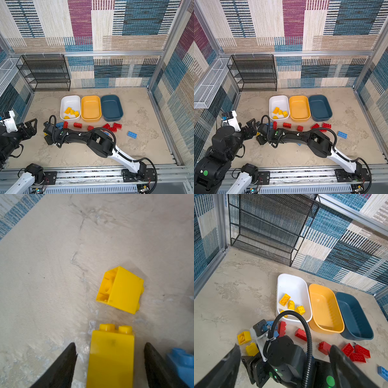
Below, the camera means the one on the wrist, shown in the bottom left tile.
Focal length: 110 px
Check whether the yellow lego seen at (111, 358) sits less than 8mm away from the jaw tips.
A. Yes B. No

B

